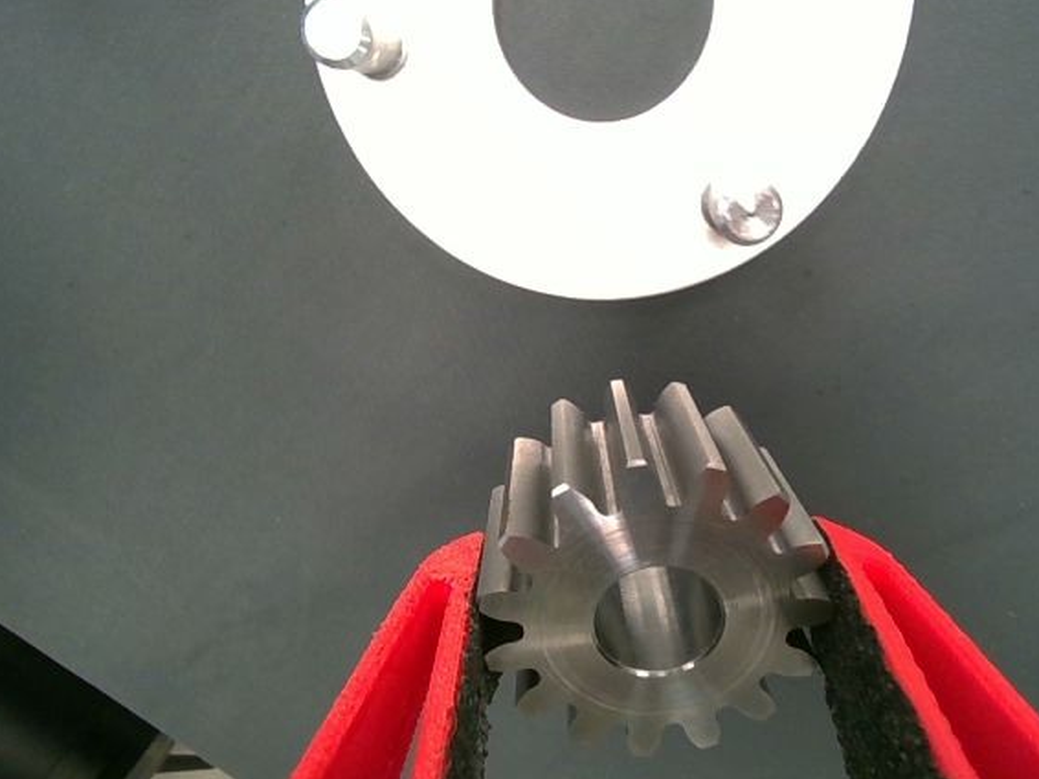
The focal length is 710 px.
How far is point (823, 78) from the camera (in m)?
0.159
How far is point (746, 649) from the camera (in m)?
0.085
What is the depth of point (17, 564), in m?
0.223
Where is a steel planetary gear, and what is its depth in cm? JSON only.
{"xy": [652, 555], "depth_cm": 8.0}
